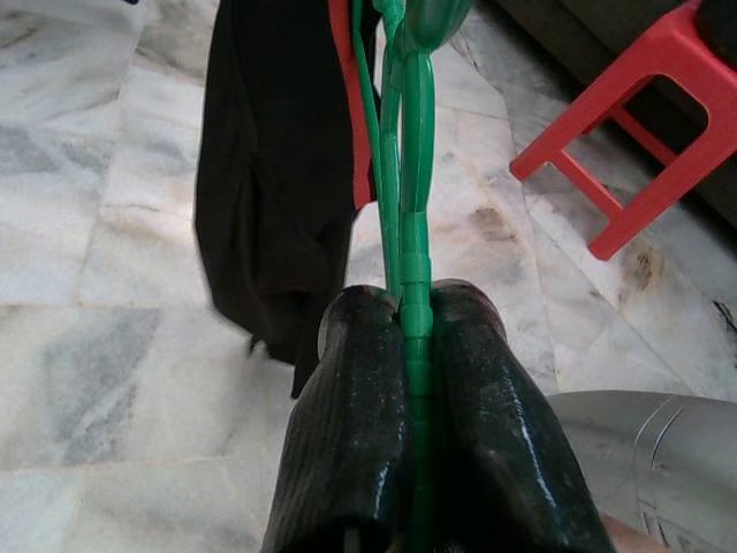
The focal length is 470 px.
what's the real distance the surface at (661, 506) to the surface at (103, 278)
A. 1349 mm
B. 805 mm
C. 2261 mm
B
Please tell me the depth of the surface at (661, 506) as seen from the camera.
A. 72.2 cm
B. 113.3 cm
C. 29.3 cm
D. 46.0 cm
C
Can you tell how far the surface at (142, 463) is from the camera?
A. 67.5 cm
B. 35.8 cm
A
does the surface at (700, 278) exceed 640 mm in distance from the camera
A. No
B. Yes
B
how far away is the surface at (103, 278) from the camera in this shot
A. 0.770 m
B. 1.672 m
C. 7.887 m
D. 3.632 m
A
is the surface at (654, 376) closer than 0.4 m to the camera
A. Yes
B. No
B
